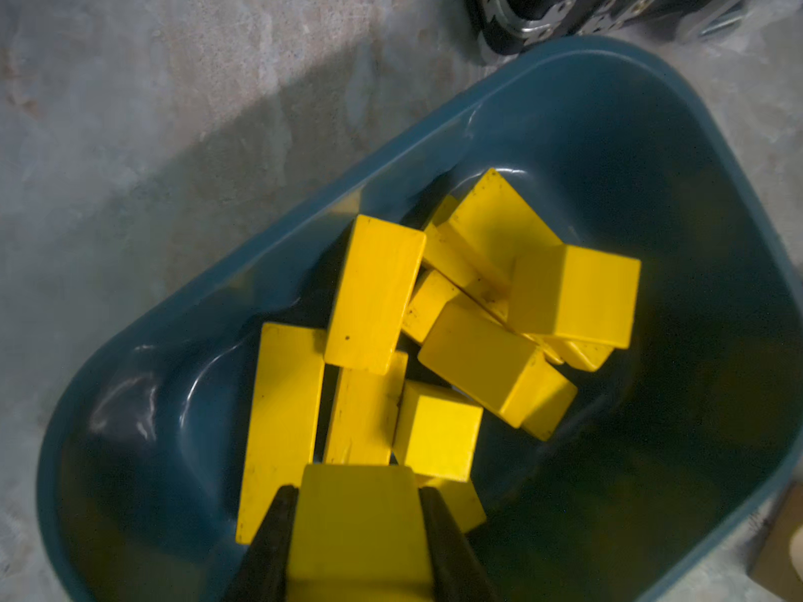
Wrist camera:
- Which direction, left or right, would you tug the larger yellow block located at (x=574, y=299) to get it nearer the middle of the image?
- left
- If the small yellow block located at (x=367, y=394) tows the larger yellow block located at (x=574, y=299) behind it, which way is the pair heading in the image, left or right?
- left
